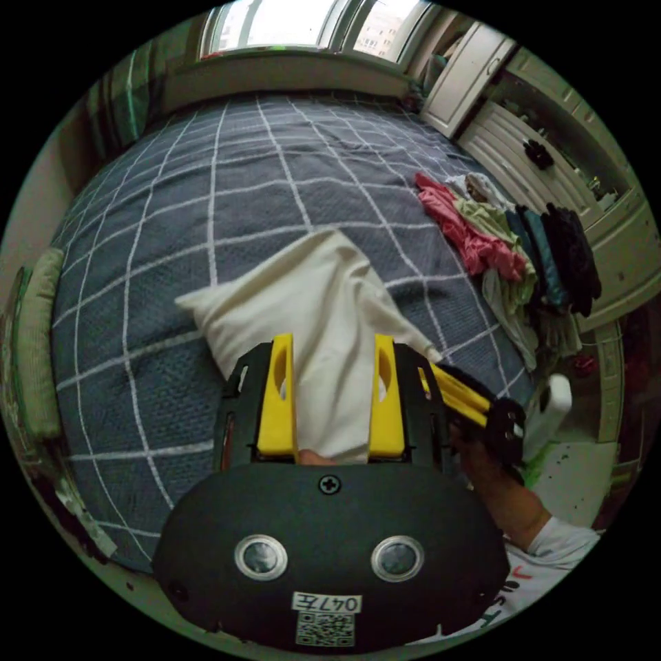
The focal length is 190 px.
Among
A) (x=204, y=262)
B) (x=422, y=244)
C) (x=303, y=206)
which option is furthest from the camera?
(x=422, y=244)

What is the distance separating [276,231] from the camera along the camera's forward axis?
330 mm

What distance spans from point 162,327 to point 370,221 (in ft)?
1.528

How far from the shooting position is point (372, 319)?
0.972 ft

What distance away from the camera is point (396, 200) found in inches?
17.97

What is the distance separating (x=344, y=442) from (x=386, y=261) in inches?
13.45

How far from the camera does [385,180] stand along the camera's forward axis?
18.75 inches

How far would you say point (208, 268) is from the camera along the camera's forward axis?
27.8 centimetres

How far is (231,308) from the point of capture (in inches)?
9.68

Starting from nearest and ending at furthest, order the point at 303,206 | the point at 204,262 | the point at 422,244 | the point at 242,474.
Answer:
the point at 242,474
the point at 204,262
the point at 303,206
the point at 422,244

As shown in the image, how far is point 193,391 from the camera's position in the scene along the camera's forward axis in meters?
0.226

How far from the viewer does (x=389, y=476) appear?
0.048 meters

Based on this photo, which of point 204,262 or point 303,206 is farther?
point 303,206

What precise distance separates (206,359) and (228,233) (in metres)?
0.236

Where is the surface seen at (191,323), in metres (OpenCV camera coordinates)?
(-0.215, -0.019, 0.249)

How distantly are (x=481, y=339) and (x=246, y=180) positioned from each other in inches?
27.32

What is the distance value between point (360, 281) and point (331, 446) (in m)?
0.248

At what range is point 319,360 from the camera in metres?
0.260

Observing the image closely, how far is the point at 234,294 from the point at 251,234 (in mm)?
149

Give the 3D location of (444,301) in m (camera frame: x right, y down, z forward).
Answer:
(0.252, -0.078, 0.392)

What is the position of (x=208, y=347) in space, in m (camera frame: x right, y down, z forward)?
(-0.180, 0.016, 0.250)

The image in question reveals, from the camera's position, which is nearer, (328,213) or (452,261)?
(328,213)

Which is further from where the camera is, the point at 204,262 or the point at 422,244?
the point at 422,244
